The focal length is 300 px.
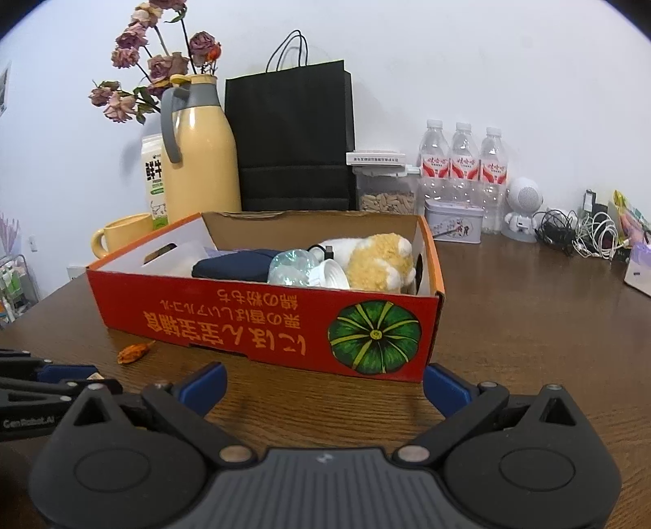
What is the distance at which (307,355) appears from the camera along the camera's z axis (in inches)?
8.08

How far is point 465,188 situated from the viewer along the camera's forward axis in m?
0.522

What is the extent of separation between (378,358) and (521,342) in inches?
5.85

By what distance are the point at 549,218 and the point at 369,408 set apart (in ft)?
1.929

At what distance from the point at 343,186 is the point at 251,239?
0.198 metres

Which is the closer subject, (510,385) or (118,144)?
(510,385)

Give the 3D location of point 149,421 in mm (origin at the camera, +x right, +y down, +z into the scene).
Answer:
(-53, 38, 73)

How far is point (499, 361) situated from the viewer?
0.212 meters

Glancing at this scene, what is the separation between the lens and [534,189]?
1.548 feet

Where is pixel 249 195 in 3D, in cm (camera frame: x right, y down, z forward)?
(-15.2, -19.4, 56.2)

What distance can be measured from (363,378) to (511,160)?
592 millimetres

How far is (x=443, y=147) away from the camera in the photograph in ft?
1.692

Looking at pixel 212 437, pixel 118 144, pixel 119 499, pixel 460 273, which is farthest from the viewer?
pixel 118 144

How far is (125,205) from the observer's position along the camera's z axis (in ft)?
2.494

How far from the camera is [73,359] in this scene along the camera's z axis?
0.215 m

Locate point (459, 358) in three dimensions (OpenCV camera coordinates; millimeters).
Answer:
(106, 51, 219)

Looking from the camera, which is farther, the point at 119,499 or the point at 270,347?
the point at 270,347

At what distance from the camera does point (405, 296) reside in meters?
0.168

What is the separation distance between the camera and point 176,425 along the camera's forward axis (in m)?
0.062

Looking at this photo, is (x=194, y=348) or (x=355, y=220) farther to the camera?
(x=355, y=220)

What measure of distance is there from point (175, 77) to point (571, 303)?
0.643 m

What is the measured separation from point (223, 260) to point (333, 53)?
0.538m

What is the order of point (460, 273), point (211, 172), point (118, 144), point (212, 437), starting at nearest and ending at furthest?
point (212, 437)
point (460, 273)
point (211, 172)
point (118, 144)
